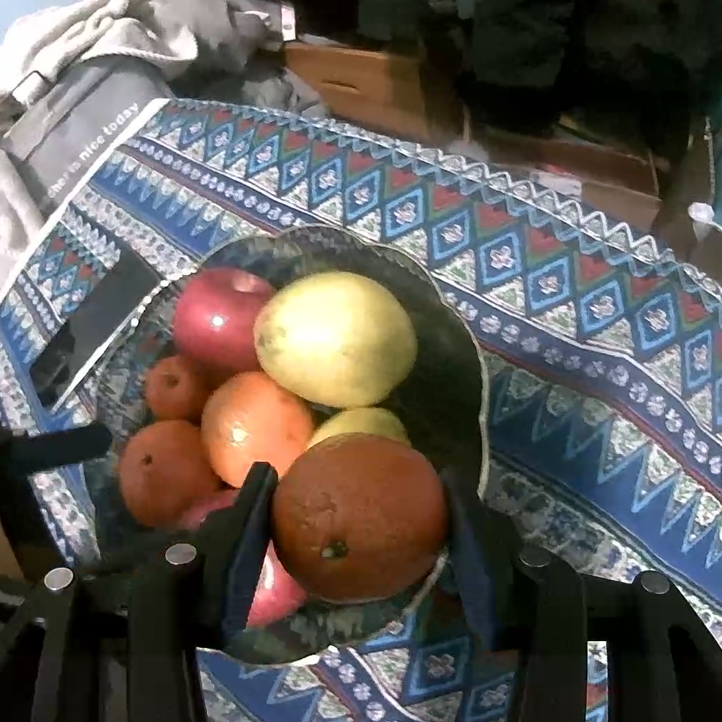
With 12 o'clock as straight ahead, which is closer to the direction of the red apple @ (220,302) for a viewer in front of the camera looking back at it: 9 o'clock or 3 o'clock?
3 o'clock
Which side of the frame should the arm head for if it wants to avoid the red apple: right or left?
right
